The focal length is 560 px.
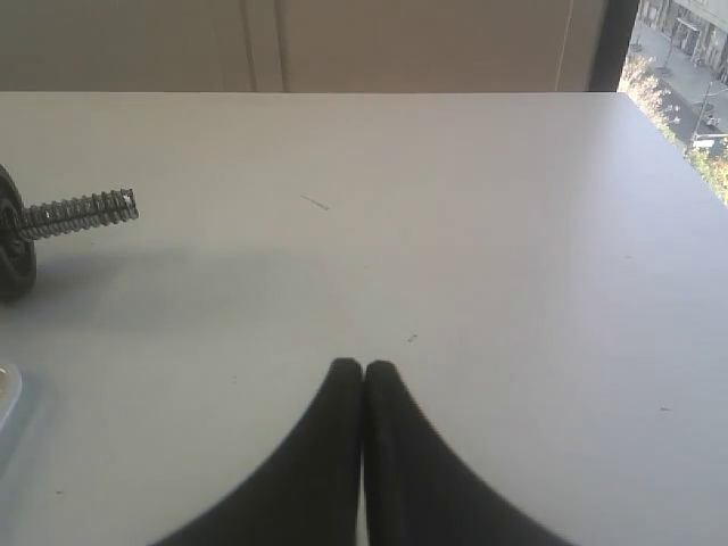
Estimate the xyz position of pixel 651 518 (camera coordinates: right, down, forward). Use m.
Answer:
(0.119, 0.111, 0.234)

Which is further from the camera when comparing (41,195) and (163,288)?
(41,195)

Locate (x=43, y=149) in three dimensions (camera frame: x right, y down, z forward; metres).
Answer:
(-0.311, -0.098, 0.551)

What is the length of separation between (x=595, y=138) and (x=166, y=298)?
400 millimetres

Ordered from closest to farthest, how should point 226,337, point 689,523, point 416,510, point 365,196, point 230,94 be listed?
point 416,510
point 689,523
point 226,337
point 365,196
point 230,94

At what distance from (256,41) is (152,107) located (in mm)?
190

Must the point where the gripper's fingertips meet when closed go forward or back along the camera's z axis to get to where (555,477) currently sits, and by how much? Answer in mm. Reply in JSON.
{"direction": "forward", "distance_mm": 131}

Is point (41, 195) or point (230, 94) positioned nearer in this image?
point (41, 195)

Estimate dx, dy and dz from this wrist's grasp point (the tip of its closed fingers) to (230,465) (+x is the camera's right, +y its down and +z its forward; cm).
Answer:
(-6.3, 6.7, 14.3)

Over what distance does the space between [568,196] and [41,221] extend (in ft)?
1.222

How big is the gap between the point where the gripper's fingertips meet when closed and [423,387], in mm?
182

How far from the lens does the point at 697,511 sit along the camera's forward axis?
0.235 metres

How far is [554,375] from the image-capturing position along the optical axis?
0.298m

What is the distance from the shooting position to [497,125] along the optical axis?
554 millimetres

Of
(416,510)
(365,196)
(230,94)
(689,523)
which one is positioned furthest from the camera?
(230,94)

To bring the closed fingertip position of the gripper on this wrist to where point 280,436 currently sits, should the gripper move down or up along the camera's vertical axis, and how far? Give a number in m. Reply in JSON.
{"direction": "down", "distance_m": 0.057}

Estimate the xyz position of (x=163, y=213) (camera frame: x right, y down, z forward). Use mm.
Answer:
(-159, -29, 448)

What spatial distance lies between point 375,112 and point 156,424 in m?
0.407

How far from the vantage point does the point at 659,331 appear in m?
0.321

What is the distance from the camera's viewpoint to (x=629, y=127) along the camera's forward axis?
0.537 m

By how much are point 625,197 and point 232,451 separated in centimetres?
34.3

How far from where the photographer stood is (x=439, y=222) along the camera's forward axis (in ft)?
1.381

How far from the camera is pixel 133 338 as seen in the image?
1.098ft

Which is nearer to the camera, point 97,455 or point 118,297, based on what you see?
point 97,455

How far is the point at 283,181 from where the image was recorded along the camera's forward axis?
1.583 ft

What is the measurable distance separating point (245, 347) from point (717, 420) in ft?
0.804

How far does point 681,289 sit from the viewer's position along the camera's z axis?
0.349 meters
